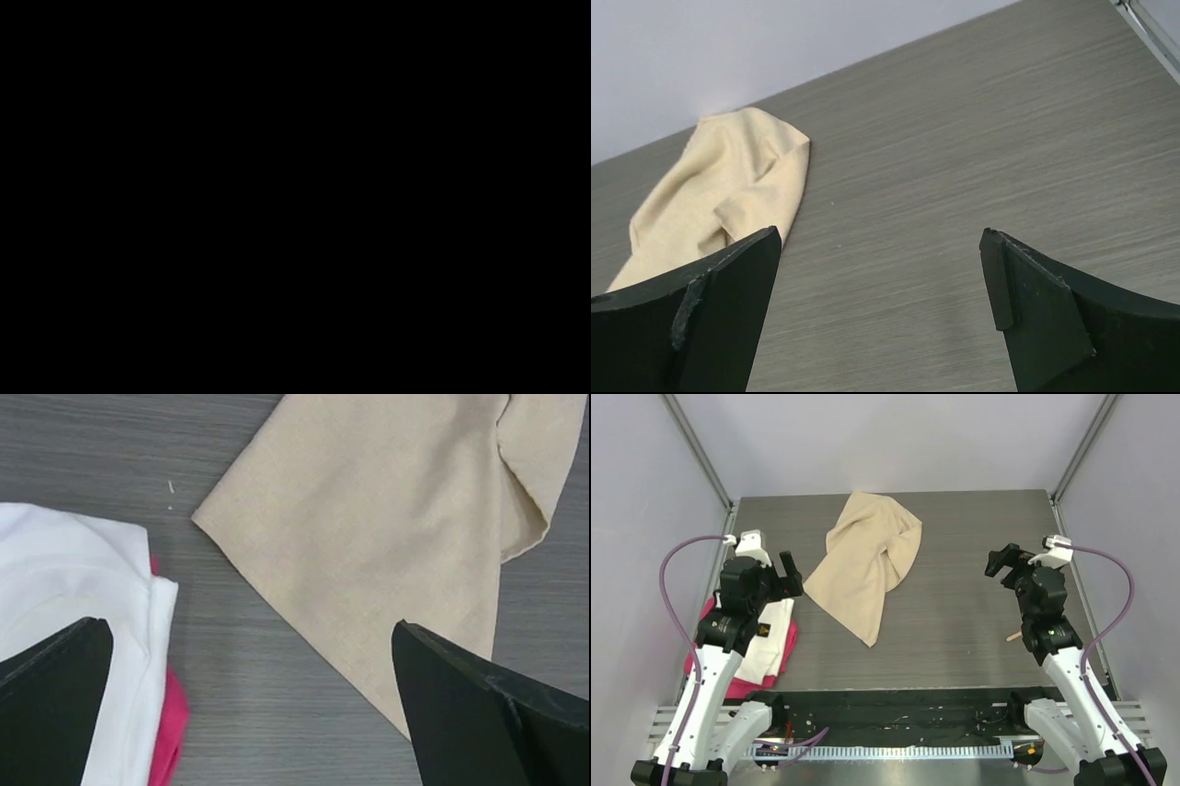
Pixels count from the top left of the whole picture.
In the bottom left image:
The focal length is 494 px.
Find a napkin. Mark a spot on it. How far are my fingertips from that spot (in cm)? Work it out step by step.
Where the fingertips would meet: pixel (250, 630), depth ≈ 14.9 cm
Napkin: pixel (412, 481), depth ≈ 42.9 cm
Forward = object depth - fingertip depth = 42.9 - 14.9 = 28.0 cm
Right of the fingertips ≈ 13.4 cm
Down from the fingertips ≈ -9.7 cm
Total distance = √(forward² + right² + down²) = √(28.0² + 13.4² + (-9.7)²) = 32.5 cm
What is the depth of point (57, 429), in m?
0.39
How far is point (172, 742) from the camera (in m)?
0.33
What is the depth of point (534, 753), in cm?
7.4
